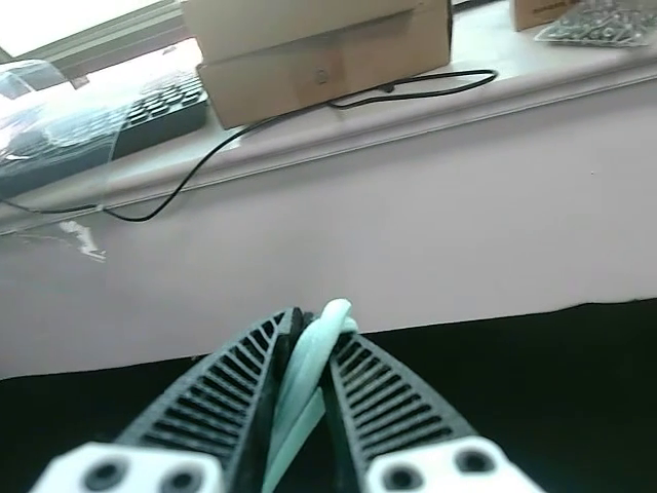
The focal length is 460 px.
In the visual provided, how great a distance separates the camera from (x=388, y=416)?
0.092m

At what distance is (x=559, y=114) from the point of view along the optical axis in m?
0.401

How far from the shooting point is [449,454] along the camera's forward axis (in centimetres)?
7.8

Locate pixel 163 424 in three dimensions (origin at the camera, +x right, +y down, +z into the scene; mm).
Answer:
(-31, 35, 89)

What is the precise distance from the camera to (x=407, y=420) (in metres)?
0.090

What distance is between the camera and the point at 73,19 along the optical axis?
66.7 centimetres

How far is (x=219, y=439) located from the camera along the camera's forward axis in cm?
8.8

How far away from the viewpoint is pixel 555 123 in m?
0.405

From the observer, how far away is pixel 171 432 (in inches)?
3.46

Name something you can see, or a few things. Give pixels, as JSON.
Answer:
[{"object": "pale wall", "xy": [411, 227]}, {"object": "black cable", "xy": [400, 86]}, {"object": "keyboard", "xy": [155, 103]}, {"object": "green strap", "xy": [305, 375]}]
